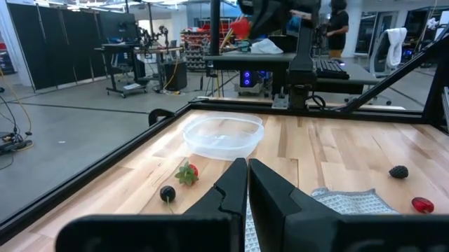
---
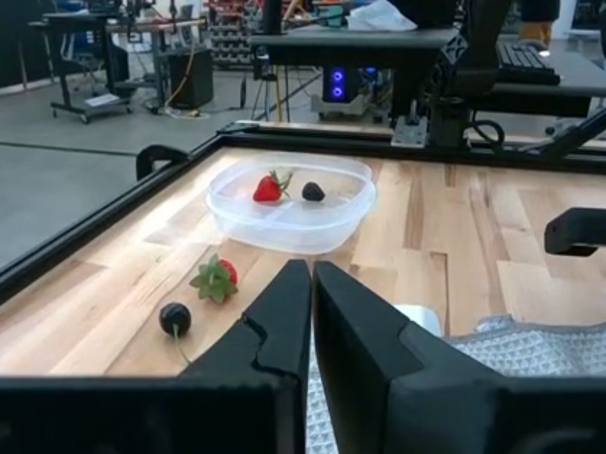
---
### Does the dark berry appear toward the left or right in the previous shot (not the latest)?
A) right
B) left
A) right

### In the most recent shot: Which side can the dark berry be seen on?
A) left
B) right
A) left

